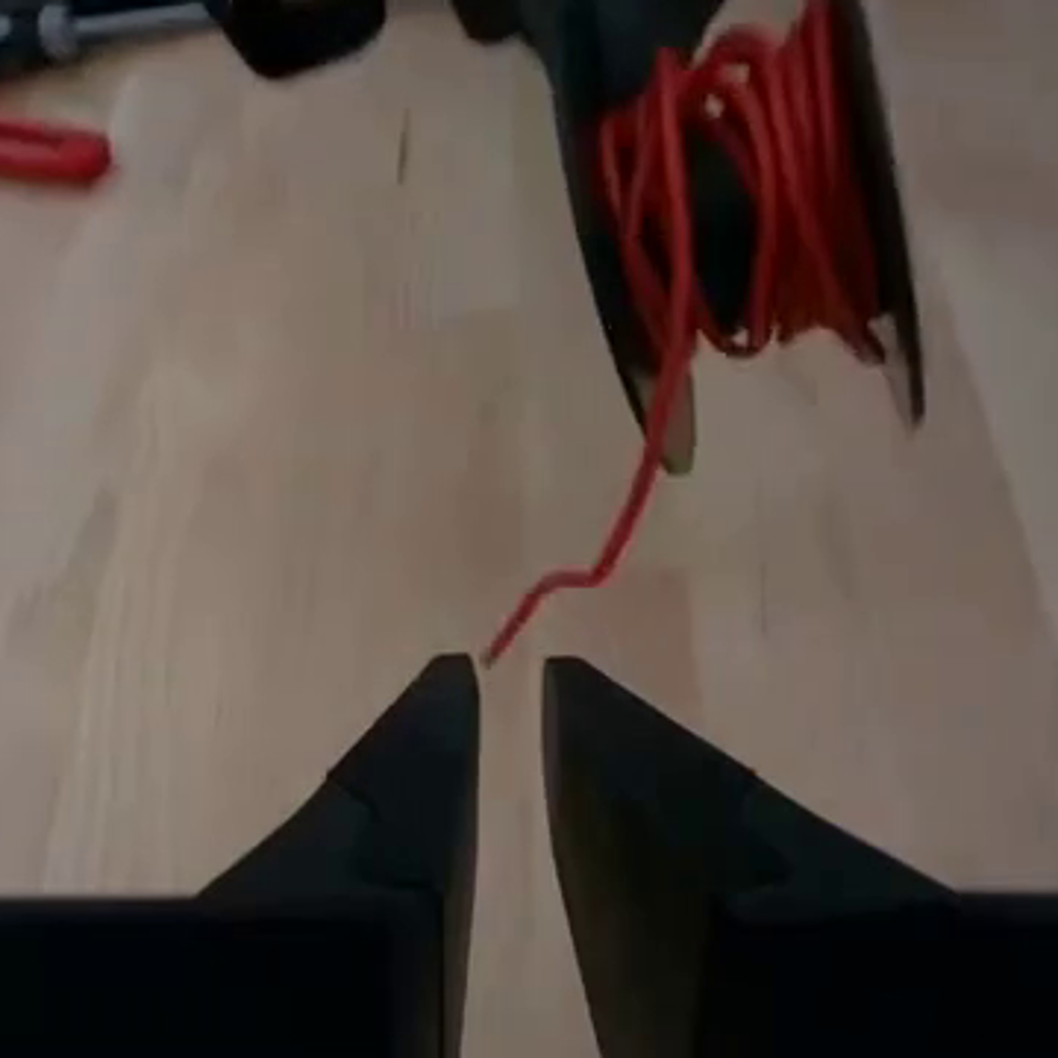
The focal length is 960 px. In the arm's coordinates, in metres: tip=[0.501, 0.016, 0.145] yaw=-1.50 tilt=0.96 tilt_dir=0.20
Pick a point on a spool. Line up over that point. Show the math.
Spool: pixel (745, 204)
Where the gripper would land: (578, 937)
Gap right in the image ≈ 0.037 m
Gap up in the image ≈ 0.065 m
Image right, in the arm's axes = (cos(yaw), sin(yaw)) = (cos(-1.50), sin(-1.50)) = (0.071, -0.997)
Image up, in the arm's axes = (-sin(yaw), cos(yaw)) = (0.997, 0.071)
Move = gap right × image right + gap up × image up = 0.037 × (0.071, -0.997) + 0.065 × (0.997, 0.071) = (0.067, -0.032) m
Target = tip + move = (0.501, 0.016) + (0.067, -0.032) = (0.568, -0.016) m
Length of the move = √(0.067² + (-0.032)²) = 0.074 m
Already lined up (within 0.02 m)? 0.074 ≥ 0.02, so no
